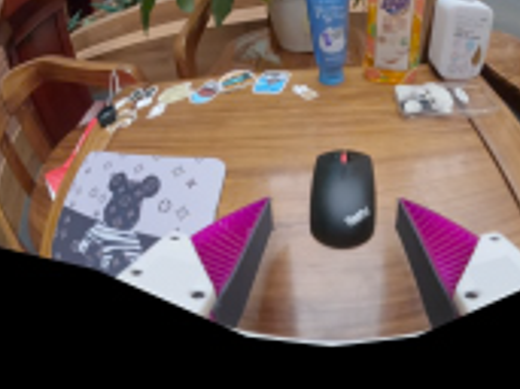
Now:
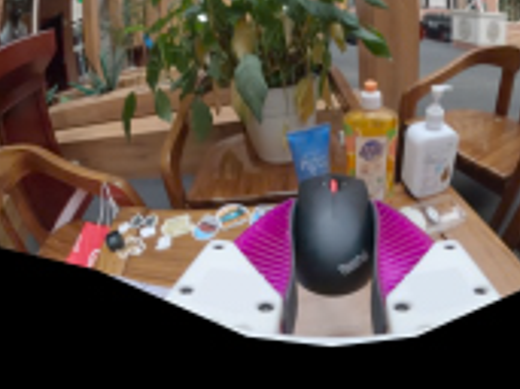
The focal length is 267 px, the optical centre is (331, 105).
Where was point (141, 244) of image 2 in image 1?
[133, 115]
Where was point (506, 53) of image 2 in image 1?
out of view
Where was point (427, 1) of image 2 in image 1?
out of view
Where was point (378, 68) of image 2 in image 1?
out of view
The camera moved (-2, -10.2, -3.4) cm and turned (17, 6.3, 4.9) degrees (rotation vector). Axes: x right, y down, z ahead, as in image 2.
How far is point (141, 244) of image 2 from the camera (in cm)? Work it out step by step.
Same point in image 1: (133, 115)
Lens distortion: too large to triangulate
Depth by eye: about 31.8 cm
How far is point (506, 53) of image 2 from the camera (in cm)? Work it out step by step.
Same point in image 1: out of view, so can't triangulate
Depth by eye: about 110.7 cm
